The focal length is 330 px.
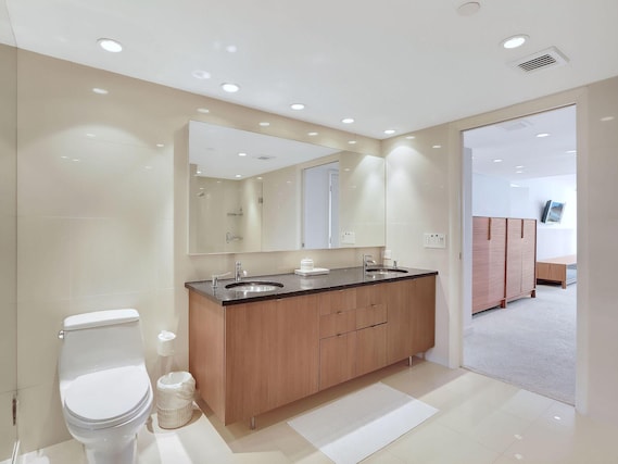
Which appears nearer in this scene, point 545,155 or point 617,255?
point 617,255

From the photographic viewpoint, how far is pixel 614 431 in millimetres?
2113

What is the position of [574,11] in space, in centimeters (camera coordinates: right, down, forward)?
(123, -102, 152)

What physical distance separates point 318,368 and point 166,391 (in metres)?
1.02

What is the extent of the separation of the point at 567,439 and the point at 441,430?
2.45 ft

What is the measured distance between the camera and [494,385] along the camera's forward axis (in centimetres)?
275

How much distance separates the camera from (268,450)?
77.2 inches

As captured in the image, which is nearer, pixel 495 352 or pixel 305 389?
pixel 305 389

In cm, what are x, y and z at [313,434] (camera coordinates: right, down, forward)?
(3, 129, 211)

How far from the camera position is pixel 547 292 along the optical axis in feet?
22.1

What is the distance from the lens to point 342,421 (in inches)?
88.9

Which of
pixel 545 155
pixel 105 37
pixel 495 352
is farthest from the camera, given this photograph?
pixel 545 155

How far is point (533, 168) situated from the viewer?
5.53m

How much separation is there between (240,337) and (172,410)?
698 millimetres

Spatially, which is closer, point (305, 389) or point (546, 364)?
point (305, 389)

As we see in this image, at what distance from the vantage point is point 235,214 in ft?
8.75

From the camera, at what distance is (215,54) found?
1931 millimetres

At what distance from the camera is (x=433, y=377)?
2.90 m

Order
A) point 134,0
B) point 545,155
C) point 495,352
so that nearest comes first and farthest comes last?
1. point 134,0
2. point 495,352
3. point 545,155

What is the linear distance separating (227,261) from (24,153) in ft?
4.60

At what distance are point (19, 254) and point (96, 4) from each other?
4.58 ft

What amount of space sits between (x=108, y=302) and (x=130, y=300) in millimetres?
130

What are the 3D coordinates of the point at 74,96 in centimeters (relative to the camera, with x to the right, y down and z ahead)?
(-144, -84, 205)
